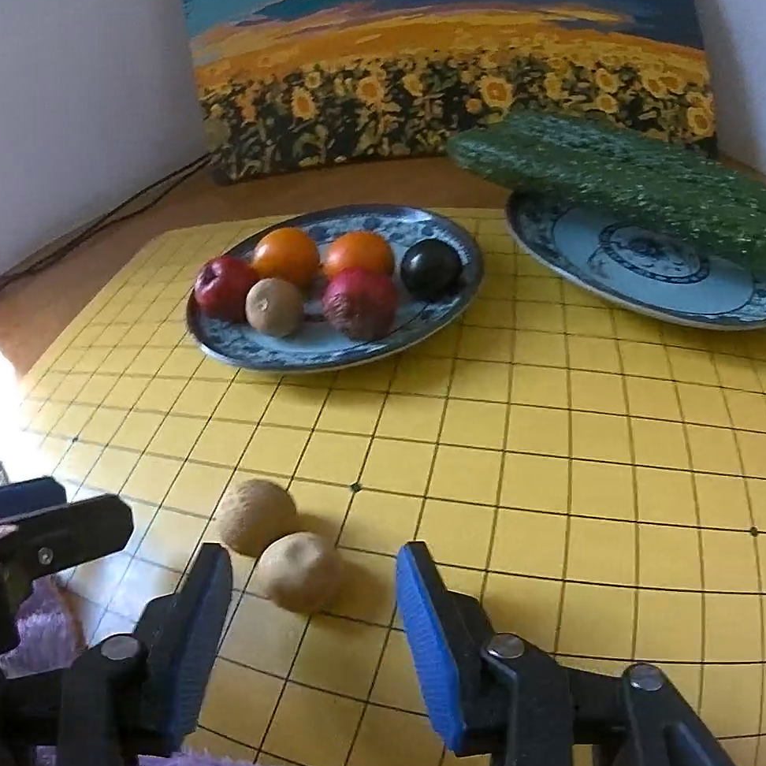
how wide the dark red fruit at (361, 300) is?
3.0 cm
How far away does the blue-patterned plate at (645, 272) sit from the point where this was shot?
19.4 cm
